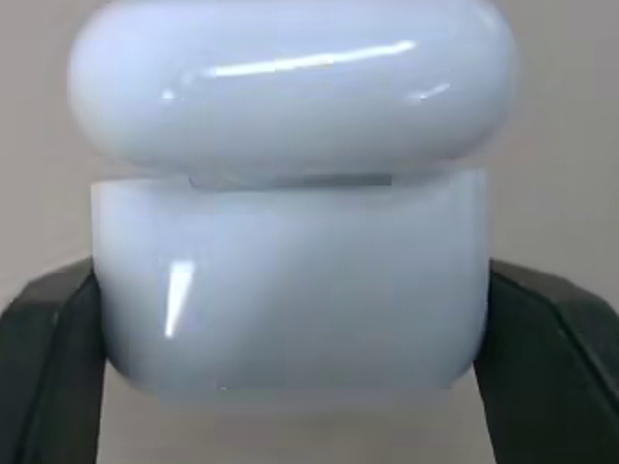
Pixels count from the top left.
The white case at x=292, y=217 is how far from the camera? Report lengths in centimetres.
It's 8.2 centimetres away.

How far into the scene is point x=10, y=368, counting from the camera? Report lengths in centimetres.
About 6.6 centimetres from the camera.

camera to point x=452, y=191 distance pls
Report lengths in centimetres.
Depth: 8.5 centimetres.

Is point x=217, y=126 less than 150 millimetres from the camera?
yes

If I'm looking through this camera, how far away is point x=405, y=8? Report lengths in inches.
Roughly 3.1 inches from the viewpoint.

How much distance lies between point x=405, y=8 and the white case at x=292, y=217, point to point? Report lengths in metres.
Somewhere around 0.026 metres.

